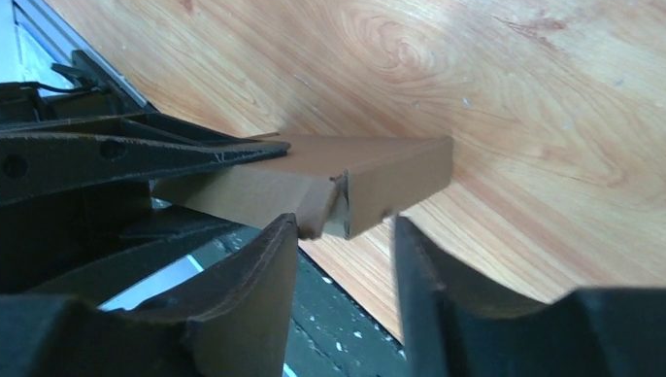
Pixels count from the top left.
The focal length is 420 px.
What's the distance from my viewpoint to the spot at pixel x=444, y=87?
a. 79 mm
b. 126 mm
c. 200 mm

c

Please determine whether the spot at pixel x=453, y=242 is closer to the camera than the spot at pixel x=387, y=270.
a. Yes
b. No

a

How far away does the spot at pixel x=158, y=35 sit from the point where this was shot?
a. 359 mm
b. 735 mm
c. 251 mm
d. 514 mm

a

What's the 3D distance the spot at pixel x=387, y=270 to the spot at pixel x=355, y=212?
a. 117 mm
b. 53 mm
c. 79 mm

a

